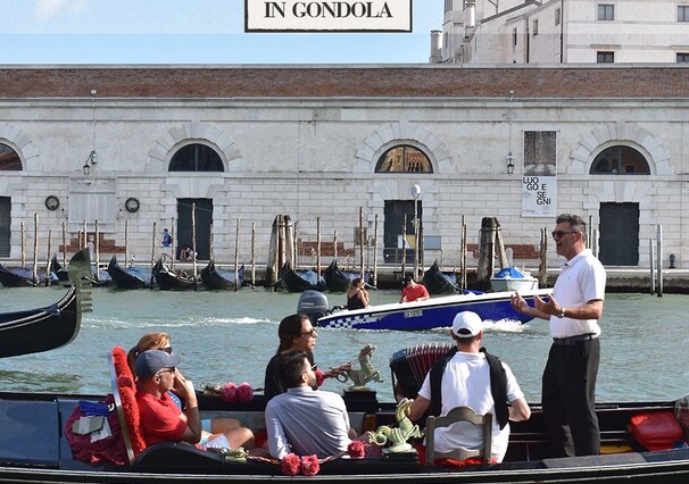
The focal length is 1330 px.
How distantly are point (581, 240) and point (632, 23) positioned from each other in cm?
3975

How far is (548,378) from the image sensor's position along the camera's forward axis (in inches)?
308

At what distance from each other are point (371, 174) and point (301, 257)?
2.65 m

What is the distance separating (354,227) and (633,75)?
25.2 ft

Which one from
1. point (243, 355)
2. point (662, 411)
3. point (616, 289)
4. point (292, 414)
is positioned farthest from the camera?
point (616, 289)

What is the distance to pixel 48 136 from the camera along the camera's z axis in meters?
32.7

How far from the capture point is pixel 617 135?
32.0 meters

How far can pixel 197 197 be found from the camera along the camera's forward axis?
32.7 metres

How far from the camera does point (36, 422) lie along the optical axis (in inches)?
315

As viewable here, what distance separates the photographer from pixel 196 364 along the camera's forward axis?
15.7 meters

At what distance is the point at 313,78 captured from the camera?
107ft

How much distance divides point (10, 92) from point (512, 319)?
17601mm

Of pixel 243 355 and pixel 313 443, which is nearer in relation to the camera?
pixel 313 443

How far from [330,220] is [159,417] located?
25098mm

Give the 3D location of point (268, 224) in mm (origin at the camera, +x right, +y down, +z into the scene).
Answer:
(-1861, -434, 32603)

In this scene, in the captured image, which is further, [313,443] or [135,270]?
[135,270]

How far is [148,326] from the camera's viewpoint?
20414 millimetres

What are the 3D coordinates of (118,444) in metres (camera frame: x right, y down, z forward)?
(-1.27, 1.14, 7.47)

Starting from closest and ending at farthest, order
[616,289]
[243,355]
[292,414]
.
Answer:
[292,414], [243,355], [616,289]

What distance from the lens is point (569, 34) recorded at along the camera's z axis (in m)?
45.2

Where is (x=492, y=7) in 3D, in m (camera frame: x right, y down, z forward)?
(6.30, -9.98, 56.31)

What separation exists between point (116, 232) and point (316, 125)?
562 cm

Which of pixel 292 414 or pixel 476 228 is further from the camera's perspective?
pixel 476 228
